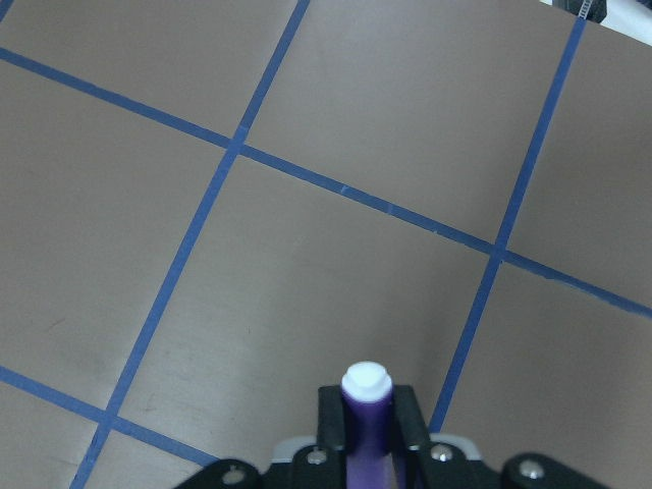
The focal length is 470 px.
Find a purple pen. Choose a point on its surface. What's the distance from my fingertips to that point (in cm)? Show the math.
Where the fingertips would meet: at (365, 415), depth ≈ 16.0 cm
Purple pen: at (365, 382), depth ≈ 14.3 cm
Ahead = object depth - fingertip depth = 14.3 - 16.0 = -1.7 cm
Right of the fingertips ≈ -0.1 cm
Down from the fingertips ≈ -1.6 cm
Total distance = sqrt(ahead^2 + right^2 + down^2) = sqrt((-1.7)^2 + (-0.1)^2 + (-1.6)^2) = 2.3 cm
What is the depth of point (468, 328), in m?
0.389
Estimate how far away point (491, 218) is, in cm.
40.5
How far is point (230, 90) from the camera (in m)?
0.414
